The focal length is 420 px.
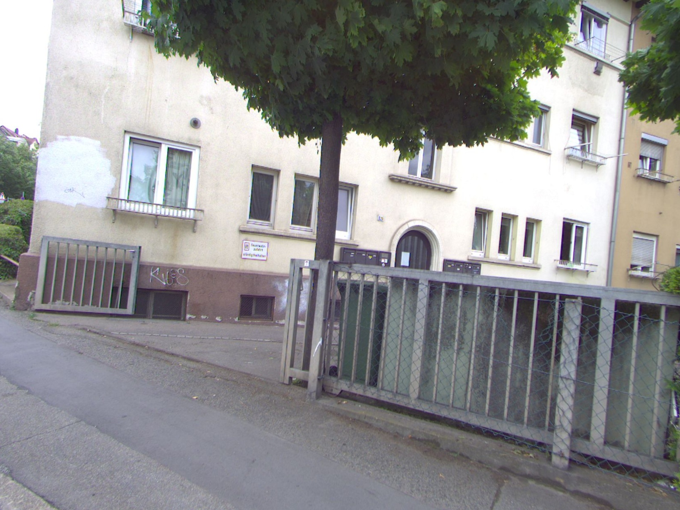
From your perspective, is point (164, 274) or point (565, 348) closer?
point (565, 348)

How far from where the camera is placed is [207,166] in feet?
25.3

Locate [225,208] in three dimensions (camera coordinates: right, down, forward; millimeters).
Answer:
(-2119, -823, 7853)

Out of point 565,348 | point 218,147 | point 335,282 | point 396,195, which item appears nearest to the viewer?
point 565,348

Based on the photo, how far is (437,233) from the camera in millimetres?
9648

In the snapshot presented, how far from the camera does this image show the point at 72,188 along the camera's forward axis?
22.6 feet

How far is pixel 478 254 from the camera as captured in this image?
34.2ft

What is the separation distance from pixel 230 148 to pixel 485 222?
646 cm

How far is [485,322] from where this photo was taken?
3.30 m

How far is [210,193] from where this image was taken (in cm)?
772

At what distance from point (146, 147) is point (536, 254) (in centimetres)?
959

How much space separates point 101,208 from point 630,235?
45.5ft

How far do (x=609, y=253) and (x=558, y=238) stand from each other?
222 cm

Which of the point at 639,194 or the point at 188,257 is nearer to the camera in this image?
the point at 188,257

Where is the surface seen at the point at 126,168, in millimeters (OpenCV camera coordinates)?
(-3622, -1420, 7280)

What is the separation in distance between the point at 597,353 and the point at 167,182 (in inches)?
277

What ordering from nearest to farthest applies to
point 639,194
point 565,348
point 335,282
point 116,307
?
point 565,348, point 335,282, point 116,307, point 639,194

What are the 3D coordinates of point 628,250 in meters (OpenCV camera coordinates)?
(8.73, -0.14, 12.46)

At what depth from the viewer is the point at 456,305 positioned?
11.2 ft

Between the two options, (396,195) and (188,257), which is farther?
(396,195)

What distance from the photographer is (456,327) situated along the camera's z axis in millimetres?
3391

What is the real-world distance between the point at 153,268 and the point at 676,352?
279 inches

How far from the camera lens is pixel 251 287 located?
26.1 ft
